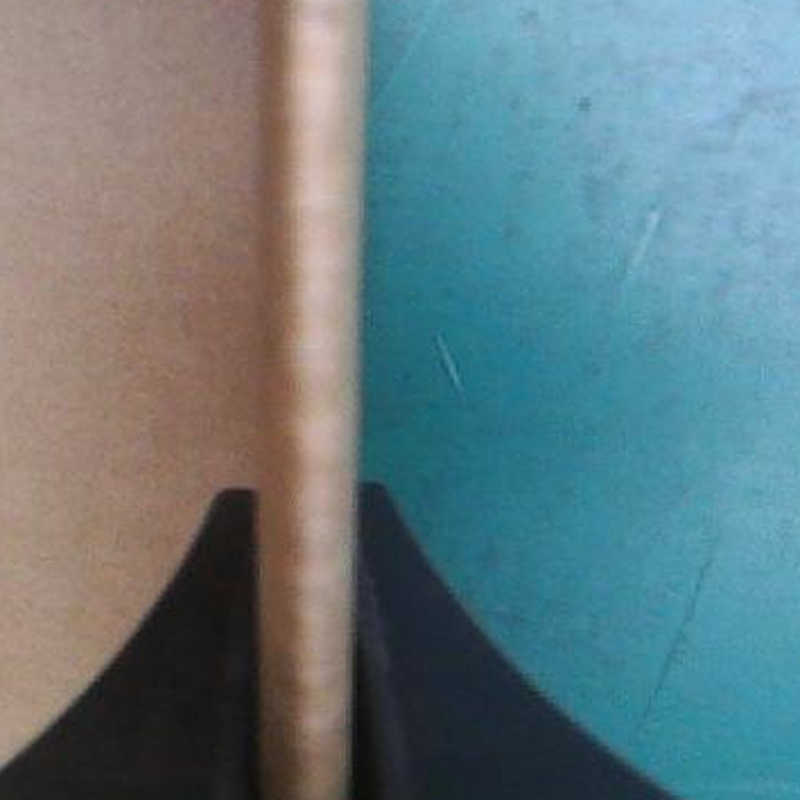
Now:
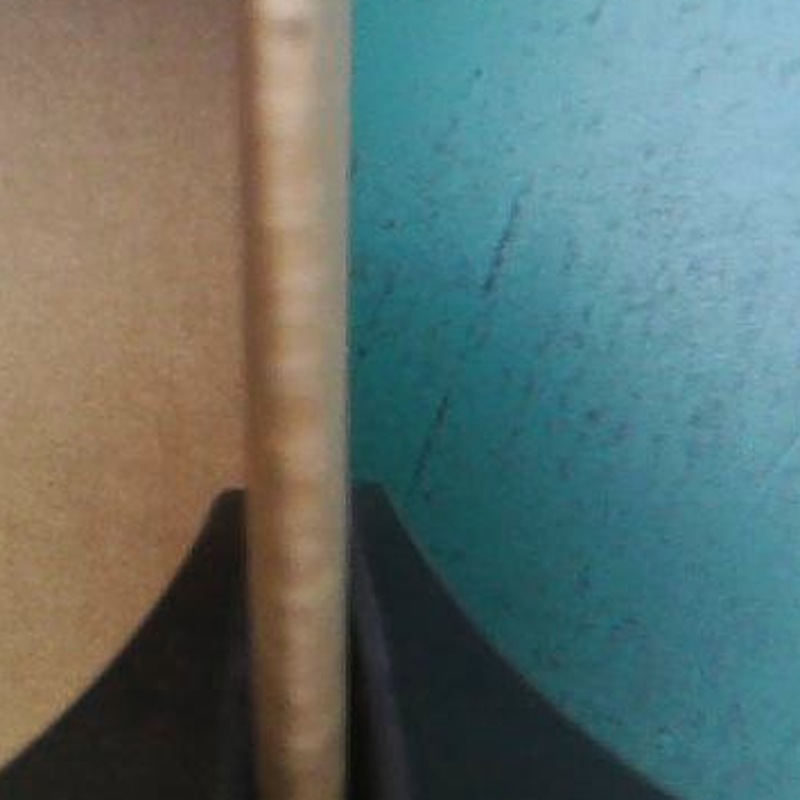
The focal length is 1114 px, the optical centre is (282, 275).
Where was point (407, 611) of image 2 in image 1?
on the gripper
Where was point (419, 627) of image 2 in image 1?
on the gripper
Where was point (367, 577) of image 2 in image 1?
on the gripper
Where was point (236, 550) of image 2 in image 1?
on the gripper
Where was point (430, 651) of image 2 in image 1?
on the gripper
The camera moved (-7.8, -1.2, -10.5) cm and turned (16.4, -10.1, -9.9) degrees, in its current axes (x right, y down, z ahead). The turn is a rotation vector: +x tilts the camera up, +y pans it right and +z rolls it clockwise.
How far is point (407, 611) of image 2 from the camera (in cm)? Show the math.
Same point in image 1: it moves with the camera, so can't triangulate
Estimated depth ≈ 9.2 cm
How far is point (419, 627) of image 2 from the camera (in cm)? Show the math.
Same point in image 1: it moves with the camera, so can't triangulate
Estimated depth ≈ 8.9 cm
